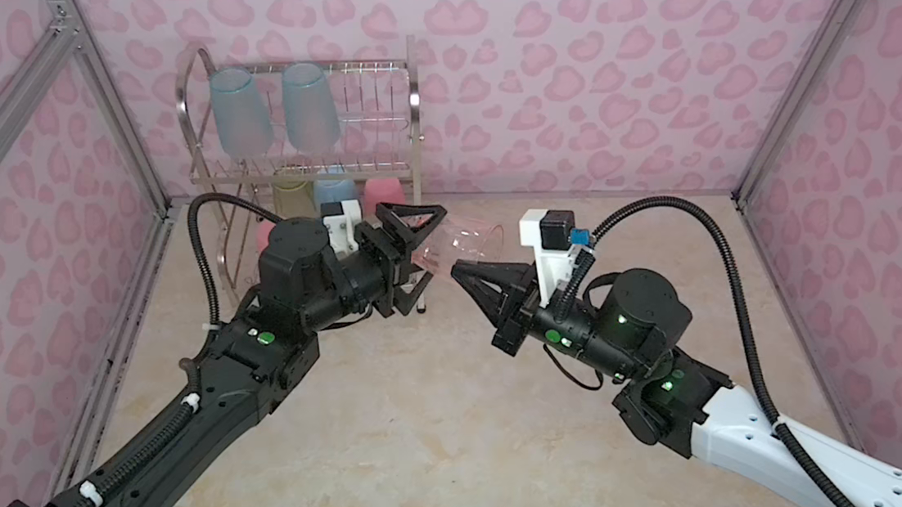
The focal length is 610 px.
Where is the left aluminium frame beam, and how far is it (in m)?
(61, 35), 0.907 m
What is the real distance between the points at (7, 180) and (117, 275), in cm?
31.8
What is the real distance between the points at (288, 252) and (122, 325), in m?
0.69
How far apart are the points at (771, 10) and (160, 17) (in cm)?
96.6
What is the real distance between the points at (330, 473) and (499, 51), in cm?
72.4
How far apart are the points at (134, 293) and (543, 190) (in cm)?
81.8
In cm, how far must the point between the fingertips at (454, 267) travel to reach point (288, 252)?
19.0
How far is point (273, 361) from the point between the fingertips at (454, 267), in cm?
21.9
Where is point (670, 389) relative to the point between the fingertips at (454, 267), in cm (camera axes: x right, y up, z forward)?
19.4, -11.0, -9.8
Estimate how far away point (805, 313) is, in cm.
109.3
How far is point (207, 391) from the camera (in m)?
0.52
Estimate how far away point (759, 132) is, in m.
1.16
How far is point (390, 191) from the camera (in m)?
1.03
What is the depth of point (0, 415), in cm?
82.1
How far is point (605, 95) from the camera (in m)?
1.09
